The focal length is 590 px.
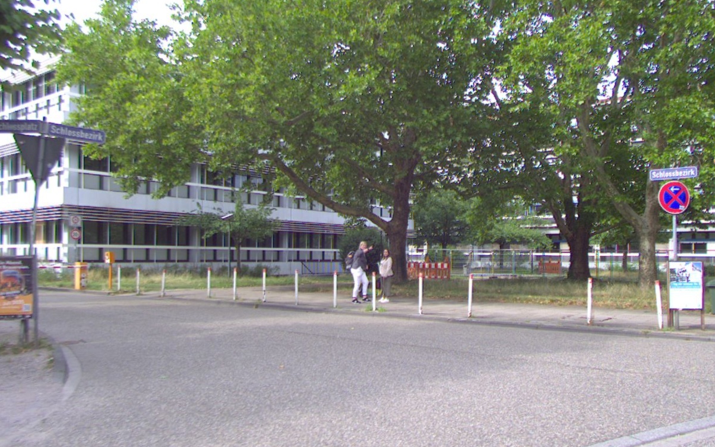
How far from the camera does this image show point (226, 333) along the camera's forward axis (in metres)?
10.5

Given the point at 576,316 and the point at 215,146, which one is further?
the point at 215,146

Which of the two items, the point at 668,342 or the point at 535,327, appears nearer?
the point at 668,342

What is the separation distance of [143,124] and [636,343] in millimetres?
13976

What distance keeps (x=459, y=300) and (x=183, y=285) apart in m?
12.4

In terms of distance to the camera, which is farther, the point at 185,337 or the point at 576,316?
the point at 576,316

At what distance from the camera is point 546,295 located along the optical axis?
16.9 meters

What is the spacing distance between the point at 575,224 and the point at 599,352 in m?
21.8

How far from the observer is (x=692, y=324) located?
1107 centimetres

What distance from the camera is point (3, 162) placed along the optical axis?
35.1 meters

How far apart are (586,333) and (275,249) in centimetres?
3255

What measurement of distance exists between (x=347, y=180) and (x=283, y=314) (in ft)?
72.2

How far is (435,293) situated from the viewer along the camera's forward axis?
755 inches

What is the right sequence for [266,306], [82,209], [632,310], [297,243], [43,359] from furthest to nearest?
[297,243] → [82,209] → [266,306] → [632,310] → [43,359]

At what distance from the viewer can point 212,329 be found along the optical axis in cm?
1101

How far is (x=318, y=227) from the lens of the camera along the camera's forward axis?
45.9 m

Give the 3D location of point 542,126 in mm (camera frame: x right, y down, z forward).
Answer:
(7039, -3550, 22450)

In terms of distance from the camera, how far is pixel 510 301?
16511mm

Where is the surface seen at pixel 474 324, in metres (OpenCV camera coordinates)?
(2.37, 1.97, 11.84)

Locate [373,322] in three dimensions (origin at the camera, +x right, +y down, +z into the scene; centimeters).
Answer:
(33, 198, 1208)

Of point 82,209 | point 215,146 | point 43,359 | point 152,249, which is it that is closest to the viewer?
point 43,359

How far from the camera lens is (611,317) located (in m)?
12.5

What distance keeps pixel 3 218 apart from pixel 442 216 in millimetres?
34355
